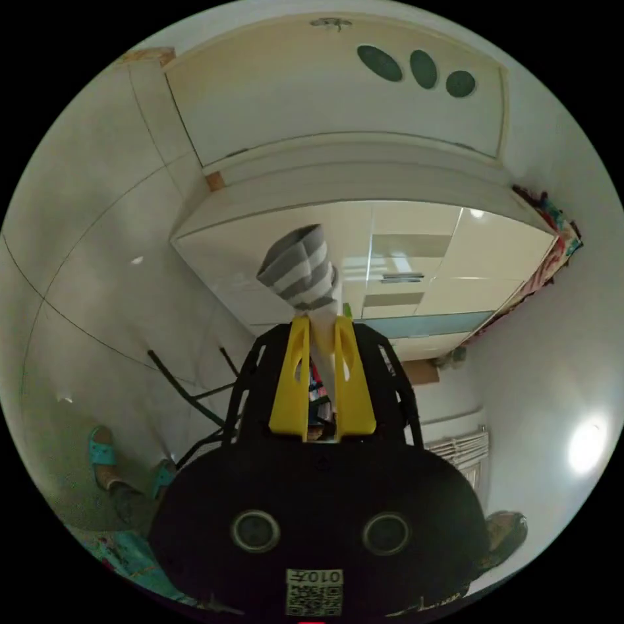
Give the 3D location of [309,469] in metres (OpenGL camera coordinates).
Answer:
(-0.001, -0.046, -0.042)

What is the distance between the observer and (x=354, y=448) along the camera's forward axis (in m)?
0.048

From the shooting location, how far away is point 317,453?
4.7 centimetres

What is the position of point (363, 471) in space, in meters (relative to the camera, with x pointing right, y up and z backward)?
(0.015, -0.046, -0.041)

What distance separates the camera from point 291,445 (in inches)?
1.93

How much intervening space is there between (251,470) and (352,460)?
31 millimetres

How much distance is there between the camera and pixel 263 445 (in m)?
0.048

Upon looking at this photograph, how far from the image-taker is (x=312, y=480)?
3.9 centimetres

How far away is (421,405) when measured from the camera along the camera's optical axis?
2500 mm

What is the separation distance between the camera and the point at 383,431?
5.6cm

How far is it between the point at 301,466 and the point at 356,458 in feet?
0.055

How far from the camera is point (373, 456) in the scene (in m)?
0.044

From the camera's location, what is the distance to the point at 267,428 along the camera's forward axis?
60 millimetres

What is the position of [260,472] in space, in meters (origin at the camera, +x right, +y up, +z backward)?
(-0.016, -0.047, -0.041)
